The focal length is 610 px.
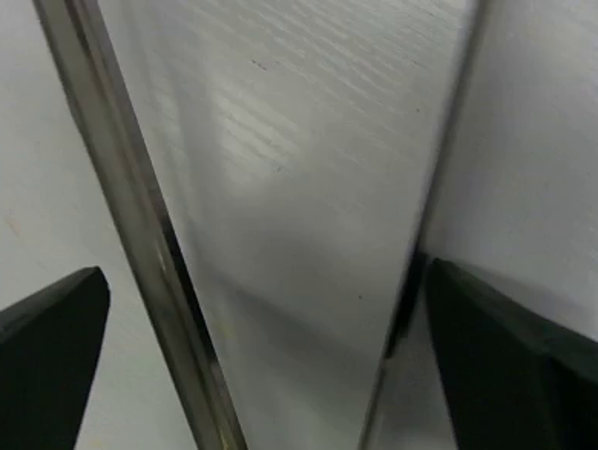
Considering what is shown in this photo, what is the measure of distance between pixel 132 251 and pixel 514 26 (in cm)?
11.5

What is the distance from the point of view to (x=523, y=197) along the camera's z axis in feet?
0.44

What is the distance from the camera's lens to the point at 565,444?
0.264 feet

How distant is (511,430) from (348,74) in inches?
3.23

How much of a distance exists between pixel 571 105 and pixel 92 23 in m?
0.12

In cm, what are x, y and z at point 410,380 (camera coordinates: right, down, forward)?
(2.8, 3.9, 15.6)

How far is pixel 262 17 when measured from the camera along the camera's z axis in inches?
5.59

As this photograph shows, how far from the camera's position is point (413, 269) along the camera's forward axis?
147 mm

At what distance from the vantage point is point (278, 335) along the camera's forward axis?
16.5 cm

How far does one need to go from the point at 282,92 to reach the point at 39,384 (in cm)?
8.3

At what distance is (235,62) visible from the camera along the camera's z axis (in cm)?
14.7

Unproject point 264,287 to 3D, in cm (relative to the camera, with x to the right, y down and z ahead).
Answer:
(-0.9, 1.7, 16.2)

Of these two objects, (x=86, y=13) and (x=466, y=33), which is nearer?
(x=466, y=33)

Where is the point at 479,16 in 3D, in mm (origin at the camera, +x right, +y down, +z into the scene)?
(38, -44, 127)

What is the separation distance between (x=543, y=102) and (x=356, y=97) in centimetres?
4.0

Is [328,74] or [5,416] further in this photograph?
[328,74]

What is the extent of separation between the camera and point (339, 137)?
14.4 cm

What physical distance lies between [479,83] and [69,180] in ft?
0.38

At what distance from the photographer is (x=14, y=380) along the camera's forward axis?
3.97 inches

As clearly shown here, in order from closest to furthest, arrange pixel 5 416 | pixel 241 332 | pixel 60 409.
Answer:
1. pixel 5 416
2. pixel 60 409
3. pixel 241 332

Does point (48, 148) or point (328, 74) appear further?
point (48, 148)

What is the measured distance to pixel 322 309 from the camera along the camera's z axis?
6.22 inches

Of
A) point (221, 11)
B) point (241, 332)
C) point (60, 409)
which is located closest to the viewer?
point (60, 409)
